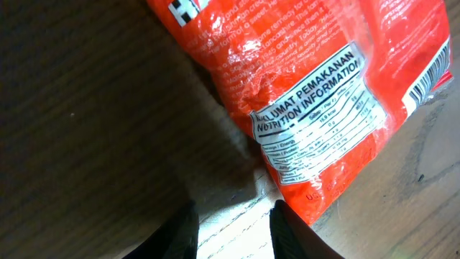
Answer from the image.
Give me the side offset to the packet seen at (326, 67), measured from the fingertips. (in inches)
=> right: 1.2 in
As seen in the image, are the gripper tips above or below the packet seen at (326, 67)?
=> below
